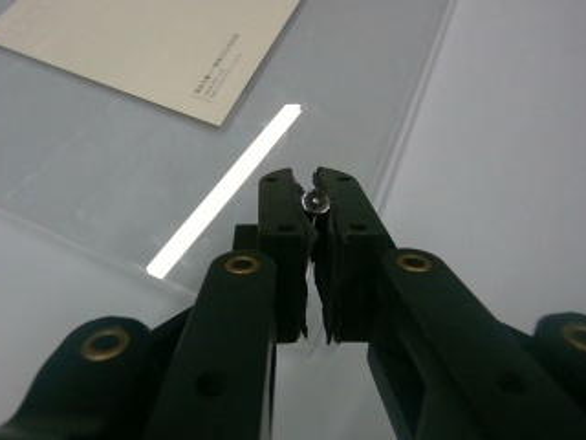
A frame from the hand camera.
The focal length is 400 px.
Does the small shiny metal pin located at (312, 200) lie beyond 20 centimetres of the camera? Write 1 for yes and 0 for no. 0
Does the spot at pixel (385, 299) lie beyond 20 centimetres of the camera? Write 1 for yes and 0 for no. 0
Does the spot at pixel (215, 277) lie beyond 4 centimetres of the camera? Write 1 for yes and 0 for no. 1
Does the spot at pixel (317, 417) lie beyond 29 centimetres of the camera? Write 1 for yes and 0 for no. 0
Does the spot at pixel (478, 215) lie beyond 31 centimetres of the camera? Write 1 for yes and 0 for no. 0
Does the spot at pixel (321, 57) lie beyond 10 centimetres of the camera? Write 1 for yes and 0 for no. 1
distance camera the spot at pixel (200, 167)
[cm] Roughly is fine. 16 centimetres
